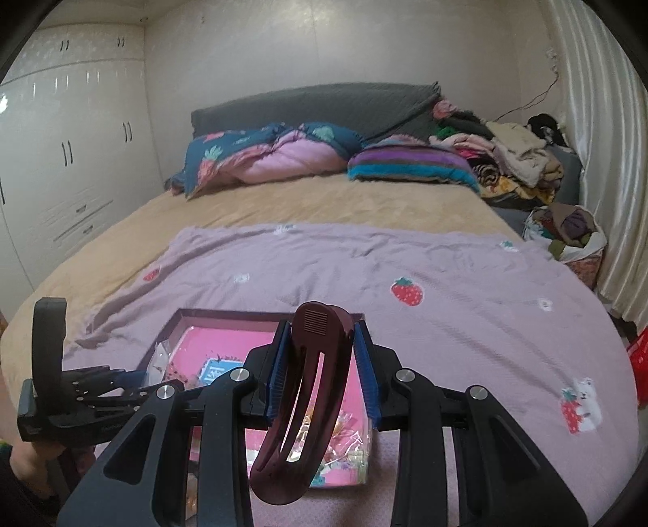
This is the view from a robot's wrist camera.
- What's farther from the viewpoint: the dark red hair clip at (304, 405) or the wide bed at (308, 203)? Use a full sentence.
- From the camera's viewpoint, the farther of the dark red hair clip at (304, 405) and the wide bed at (308, 203) is the wide bed.
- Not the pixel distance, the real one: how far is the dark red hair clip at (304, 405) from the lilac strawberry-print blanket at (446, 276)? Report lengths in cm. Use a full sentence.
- Going straight from the dark red hair clip at (304, 405) to the lilac strawberry-print blanket at (446, 276) covers 40.6 centimetres.
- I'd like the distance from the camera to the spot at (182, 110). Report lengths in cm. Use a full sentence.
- The spot at (182, 110) lies at roughly 188.5 centimetres from the camera.
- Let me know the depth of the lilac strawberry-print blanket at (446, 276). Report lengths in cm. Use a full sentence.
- Looking through the camera, the lilac strawberry-print blanket at (446, 276) is about 42.8 centimetres away.
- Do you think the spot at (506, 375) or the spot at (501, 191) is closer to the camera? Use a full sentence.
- Comparing the spot at (506, 375) with the spot at (501, 191), the nearer to the camera is the spot at (506, 375).
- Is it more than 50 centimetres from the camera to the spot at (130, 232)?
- Yes.
